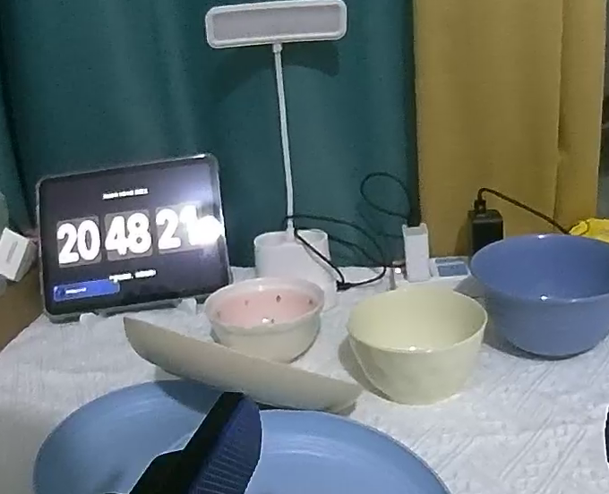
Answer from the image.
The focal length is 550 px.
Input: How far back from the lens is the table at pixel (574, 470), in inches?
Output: approx. 13.2 inches
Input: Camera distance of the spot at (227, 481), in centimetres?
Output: approx. 10.0 centimetres
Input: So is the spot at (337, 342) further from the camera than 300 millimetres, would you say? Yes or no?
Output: yes
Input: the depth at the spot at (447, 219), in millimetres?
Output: approx. 668 millimetres
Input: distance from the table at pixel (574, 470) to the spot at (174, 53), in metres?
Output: approx. 0.655 metres
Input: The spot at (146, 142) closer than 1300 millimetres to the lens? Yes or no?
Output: yes
